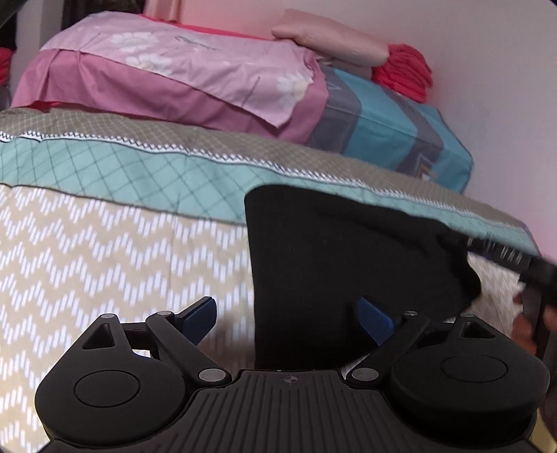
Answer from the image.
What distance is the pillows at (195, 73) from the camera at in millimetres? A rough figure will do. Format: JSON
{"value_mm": 598}
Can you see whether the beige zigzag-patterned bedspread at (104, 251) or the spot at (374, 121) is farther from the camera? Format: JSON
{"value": "spot at (374, 121)"}
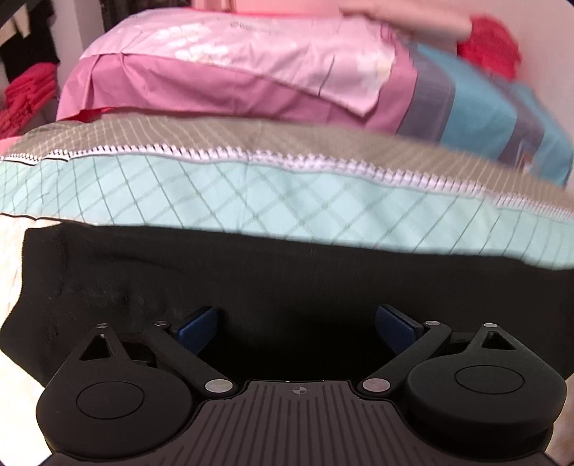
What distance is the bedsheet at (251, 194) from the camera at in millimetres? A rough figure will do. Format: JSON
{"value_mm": 218}
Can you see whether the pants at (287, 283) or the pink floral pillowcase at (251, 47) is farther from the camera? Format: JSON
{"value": "pink floral pillowcase"}
